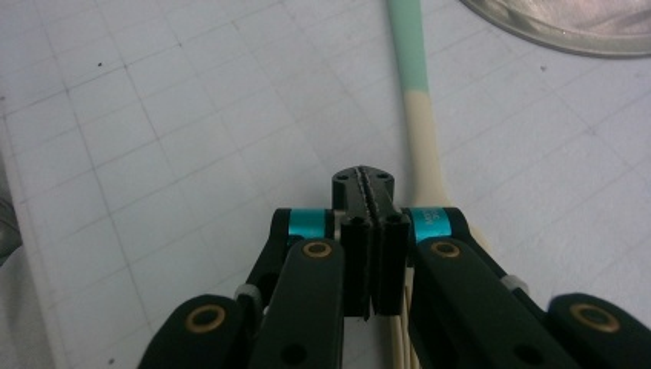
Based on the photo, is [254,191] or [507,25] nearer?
[254,191]

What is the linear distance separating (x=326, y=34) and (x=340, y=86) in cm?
2.8

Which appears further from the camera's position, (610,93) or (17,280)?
(610,93)

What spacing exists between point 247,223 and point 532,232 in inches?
3.72

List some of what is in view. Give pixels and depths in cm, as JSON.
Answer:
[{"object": "stick", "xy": [415, 69], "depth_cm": 13.5}]

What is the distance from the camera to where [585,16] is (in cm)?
14.2

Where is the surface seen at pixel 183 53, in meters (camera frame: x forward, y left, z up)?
(0.138, 0.059, 0.054)

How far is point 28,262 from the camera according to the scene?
0.106m

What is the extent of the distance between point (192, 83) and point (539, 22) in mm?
147

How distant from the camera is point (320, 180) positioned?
0.383ft

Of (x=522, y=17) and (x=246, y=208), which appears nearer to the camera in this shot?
(x=246, y=208)

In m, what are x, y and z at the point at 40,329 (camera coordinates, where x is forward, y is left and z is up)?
(0.098, 0.084, -0.043)

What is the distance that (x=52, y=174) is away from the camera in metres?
0.117

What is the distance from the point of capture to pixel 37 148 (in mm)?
121

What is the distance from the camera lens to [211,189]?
0.115 meters

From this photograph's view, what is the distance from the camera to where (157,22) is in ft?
0.474

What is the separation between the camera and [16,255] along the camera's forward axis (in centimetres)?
10.6

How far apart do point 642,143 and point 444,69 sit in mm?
77
